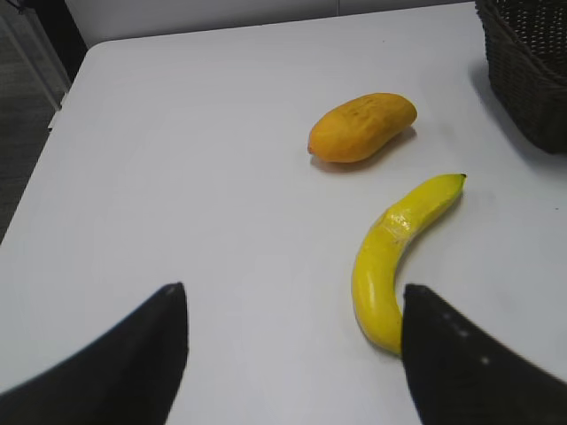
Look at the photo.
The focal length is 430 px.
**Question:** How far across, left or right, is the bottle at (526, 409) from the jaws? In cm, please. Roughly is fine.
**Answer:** This photo doesn't show any bottle.

